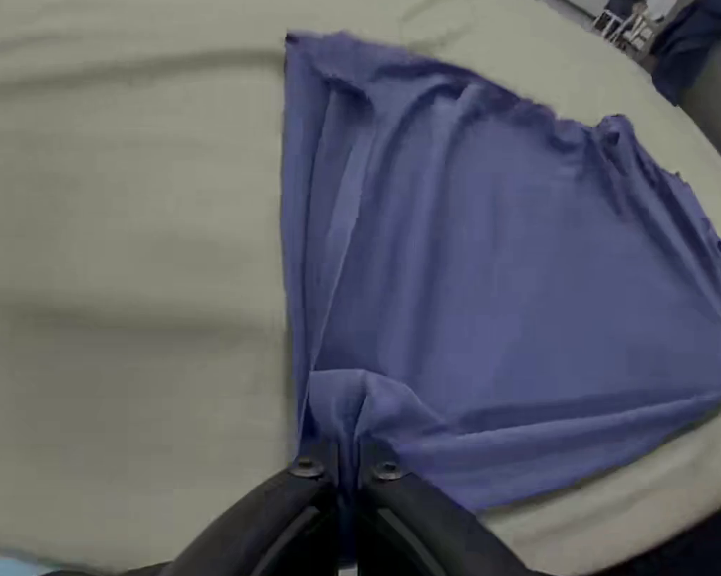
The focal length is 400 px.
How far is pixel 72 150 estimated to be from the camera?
0.181m

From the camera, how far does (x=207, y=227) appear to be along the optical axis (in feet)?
0.612

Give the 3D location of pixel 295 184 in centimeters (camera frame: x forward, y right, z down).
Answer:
(21.7, -3.6, -5.7)

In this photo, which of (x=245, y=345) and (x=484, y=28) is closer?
(x=245, y=345)

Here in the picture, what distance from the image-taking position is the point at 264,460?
0.479 ft

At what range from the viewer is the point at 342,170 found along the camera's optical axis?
0.236 m

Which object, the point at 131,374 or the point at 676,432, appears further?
the point at 676,432

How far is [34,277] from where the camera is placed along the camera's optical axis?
14.3 cm

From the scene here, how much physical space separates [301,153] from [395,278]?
96 millimetres

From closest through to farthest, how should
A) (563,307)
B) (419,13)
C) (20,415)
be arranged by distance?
(20,415) < (563,307) < (419,13)

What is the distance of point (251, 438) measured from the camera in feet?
0.487

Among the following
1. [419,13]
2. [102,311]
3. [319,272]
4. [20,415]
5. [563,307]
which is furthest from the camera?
[419,13]

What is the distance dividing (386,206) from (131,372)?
0.158 m

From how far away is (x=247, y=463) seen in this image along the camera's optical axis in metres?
0.143

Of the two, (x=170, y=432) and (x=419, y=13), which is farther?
(x=419, y=13)

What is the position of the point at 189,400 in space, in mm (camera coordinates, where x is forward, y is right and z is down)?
(144, -66, 44)

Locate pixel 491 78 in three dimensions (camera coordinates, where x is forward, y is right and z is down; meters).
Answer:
(0.412, 0.154, -0.243)

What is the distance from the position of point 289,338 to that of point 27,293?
123 millimetres

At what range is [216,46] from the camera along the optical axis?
0.272 metres

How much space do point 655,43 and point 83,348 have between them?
1.735m

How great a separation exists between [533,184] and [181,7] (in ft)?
1.175

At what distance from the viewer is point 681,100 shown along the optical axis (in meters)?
0.996

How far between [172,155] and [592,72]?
0.822 m
